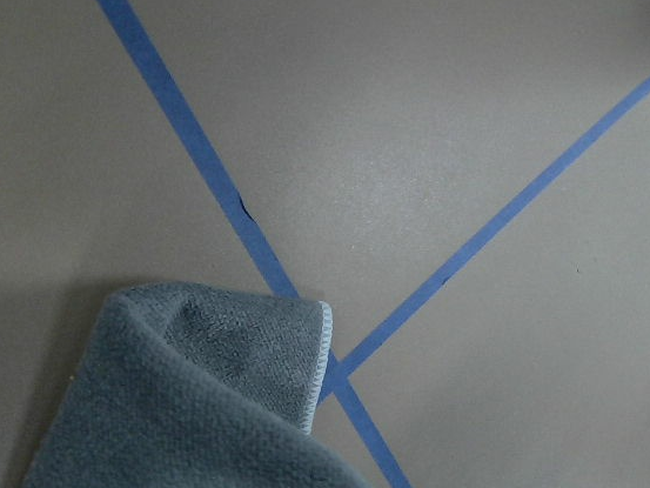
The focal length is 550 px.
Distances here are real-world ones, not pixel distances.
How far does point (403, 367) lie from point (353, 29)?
175 mm

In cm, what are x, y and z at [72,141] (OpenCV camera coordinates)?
(-9.2, -3.7, 20.2)

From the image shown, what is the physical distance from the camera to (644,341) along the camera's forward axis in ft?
1.377

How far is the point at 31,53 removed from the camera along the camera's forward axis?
19.3 centimetres

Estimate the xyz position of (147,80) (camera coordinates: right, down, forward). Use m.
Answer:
(-0.069, -0.063, 0.214)

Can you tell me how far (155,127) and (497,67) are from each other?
0.196 meters

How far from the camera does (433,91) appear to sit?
0.287 metres

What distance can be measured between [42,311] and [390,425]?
183 mm

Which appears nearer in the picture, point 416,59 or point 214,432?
point 214,432

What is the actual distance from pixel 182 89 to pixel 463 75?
155 millimetres

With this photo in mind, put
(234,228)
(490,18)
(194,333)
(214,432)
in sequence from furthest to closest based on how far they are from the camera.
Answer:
(490,18), (234,228), (194,333), (214,432)

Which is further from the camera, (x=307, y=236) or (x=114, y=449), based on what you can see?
(x=307, y=236)

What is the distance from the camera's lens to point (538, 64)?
1.071ft

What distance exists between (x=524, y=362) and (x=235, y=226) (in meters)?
0.217

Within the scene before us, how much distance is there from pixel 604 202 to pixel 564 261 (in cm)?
5.6

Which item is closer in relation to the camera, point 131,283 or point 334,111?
point 131,283

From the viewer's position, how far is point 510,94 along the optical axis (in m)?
0.317

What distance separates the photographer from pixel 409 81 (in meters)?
0.279

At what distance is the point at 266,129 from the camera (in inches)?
9.48

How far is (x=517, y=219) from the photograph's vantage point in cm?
33.0

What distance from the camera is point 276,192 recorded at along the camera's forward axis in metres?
0.246

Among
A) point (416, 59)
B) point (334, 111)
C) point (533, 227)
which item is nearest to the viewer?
point (334, 111)

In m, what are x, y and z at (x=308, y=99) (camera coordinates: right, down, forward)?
(-0.007, -0.066, 0.250)
